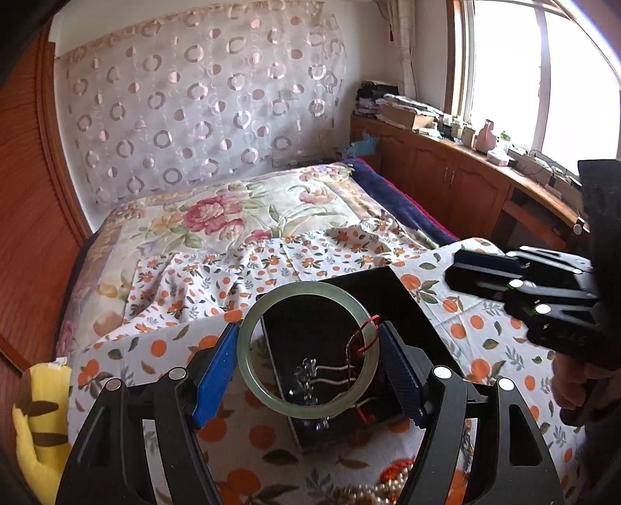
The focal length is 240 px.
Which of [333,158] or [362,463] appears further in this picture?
[333,158]

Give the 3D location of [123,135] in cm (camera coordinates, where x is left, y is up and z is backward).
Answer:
(139.9, 96.4, -118.0)

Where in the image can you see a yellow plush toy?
(39,420)

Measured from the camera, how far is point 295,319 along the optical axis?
0.214m

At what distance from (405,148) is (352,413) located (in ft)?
5.688

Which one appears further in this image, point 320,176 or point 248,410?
point 320,176

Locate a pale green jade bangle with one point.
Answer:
(248, 330)

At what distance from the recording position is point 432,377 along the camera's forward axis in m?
0.068

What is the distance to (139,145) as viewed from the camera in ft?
4.255

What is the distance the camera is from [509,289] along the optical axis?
9.9cm

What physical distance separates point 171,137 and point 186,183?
0.412m

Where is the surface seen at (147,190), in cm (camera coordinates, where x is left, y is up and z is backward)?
(132.2, 59.9, -154.5)

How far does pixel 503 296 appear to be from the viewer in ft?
0.335

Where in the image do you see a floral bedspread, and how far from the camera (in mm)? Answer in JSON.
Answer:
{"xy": [217, 214], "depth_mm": 925}

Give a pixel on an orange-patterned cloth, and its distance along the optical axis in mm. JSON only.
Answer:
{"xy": [481, 342], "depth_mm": 210}

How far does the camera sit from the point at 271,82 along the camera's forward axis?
1429mm

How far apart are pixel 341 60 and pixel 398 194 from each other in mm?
1460

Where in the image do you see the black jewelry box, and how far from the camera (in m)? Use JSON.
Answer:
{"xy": [411, 307], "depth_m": 0.190}

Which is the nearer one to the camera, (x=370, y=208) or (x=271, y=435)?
(x=271, y=435)

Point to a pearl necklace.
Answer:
(373,493)

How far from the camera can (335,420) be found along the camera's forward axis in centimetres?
15.8

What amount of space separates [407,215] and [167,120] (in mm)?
1734

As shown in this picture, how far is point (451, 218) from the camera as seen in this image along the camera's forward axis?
130.6cm
